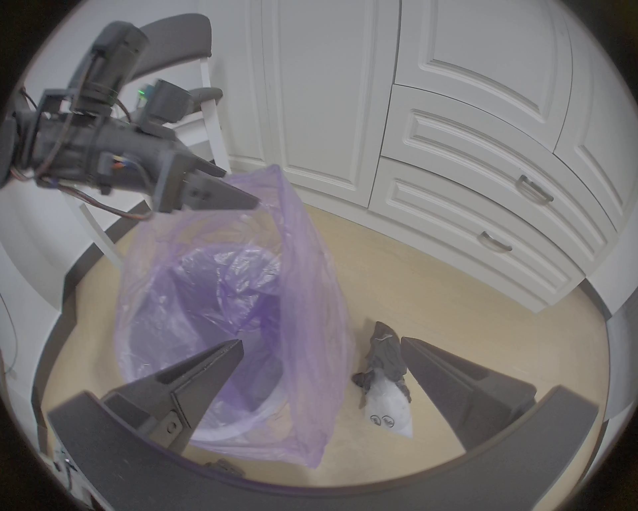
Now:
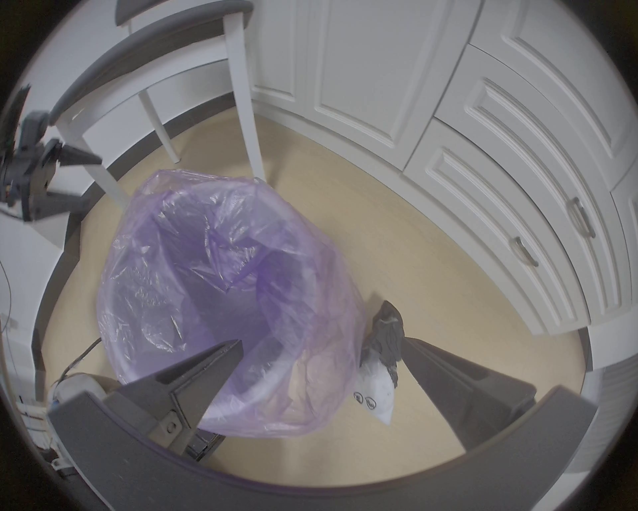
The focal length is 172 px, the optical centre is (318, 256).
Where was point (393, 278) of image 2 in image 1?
[381, 302]
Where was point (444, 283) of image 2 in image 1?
[430, 294]
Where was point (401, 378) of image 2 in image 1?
[412, 390]
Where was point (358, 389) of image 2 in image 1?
[373, 411]
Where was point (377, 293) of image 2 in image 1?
[370, 317]
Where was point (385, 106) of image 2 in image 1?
[340, 157]
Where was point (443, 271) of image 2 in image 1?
[427, 284]
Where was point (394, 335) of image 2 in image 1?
[392, 349]
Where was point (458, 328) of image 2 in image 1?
[457, 331]
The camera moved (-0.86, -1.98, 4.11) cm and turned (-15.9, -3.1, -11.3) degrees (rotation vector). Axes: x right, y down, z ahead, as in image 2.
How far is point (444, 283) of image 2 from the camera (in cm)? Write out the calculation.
Same point in image 1: (430, 294)
Lens distortion: too large to triangulate
Depth by eye ~ 39.6 cm
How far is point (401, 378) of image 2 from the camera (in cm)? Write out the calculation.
Same point in image 1: (412, 390)
Lens distortion: too large to triangulate
Depth by eye ~ 30.1 cm
